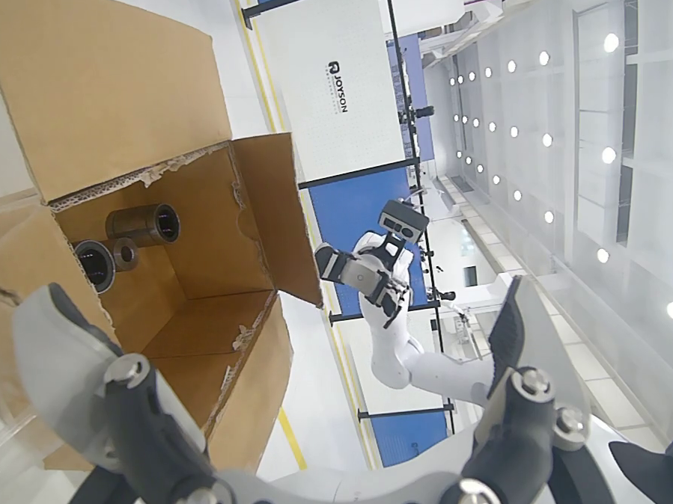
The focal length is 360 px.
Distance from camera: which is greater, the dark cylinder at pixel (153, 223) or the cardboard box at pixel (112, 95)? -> The dark cylinder is the more distant one.
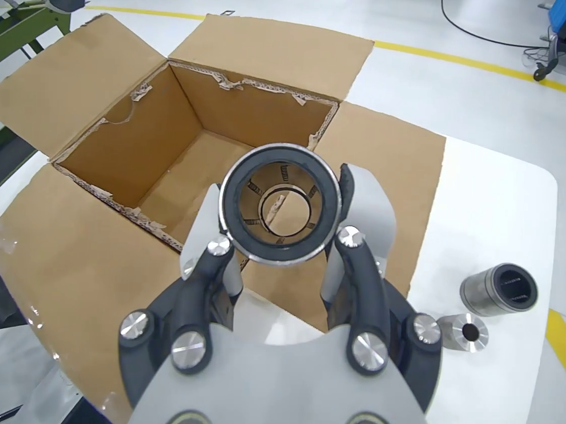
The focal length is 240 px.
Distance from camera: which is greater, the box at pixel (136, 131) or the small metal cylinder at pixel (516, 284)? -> The box is the more distant one.
